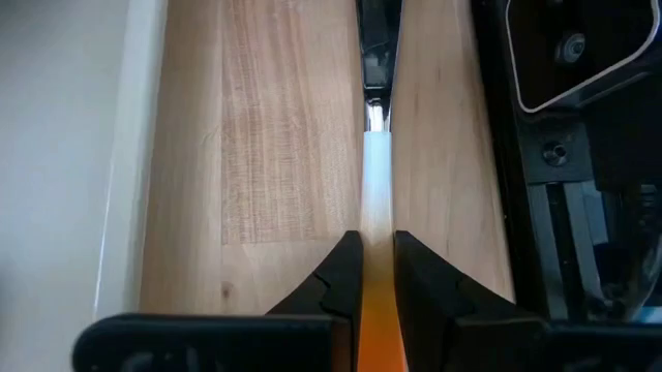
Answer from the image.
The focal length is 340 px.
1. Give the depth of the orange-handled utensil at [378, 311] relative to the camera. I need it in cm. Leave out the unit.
9.8
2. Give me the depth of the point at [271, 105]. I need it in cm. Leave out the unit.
11.1
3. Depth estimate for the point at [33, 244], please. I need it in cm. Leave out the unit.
9.2
